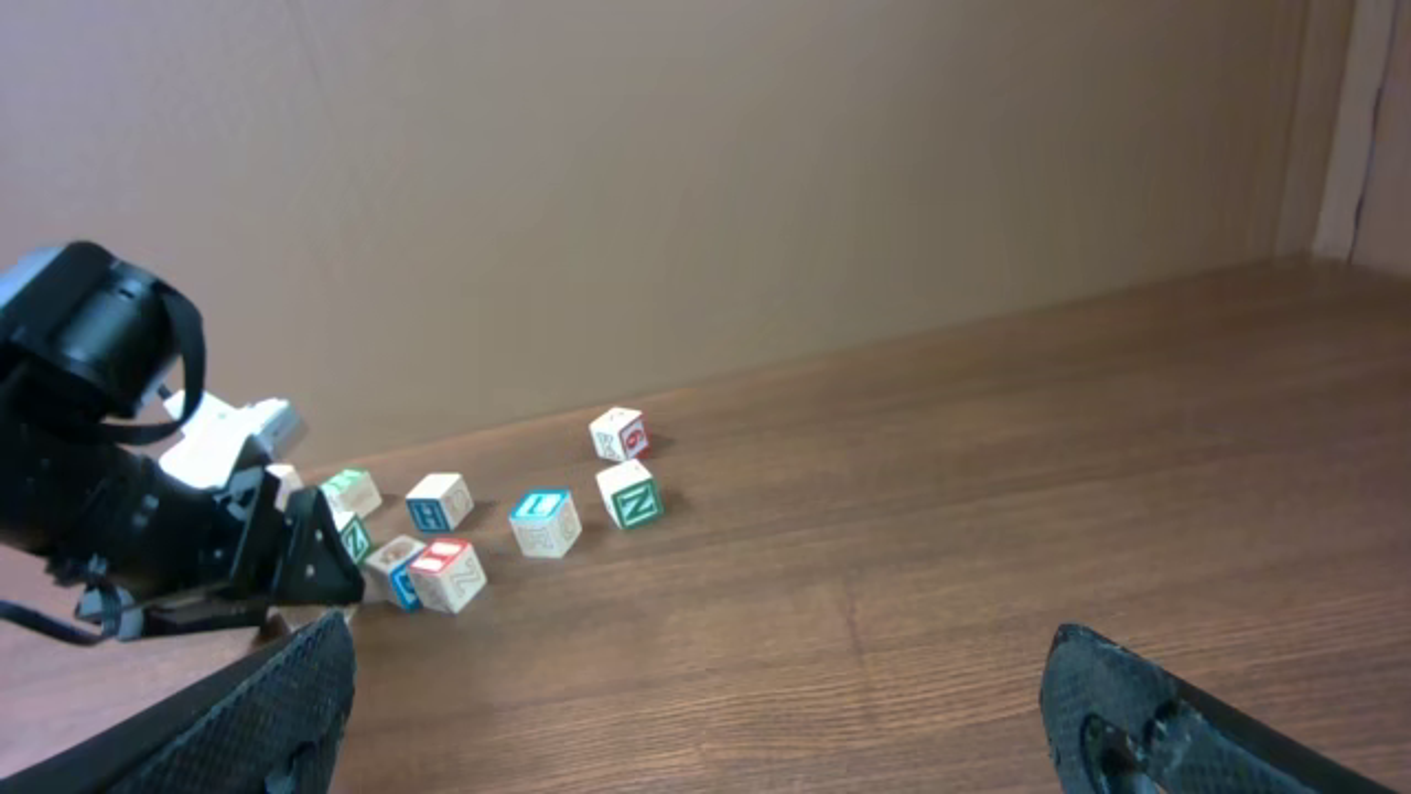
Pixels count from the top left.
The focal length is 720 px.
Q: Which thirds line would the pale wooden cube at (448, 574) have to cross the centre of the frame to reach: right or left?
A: right
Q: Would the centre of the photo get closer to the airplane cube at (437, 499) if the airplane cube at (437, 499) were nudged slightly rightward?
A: yes
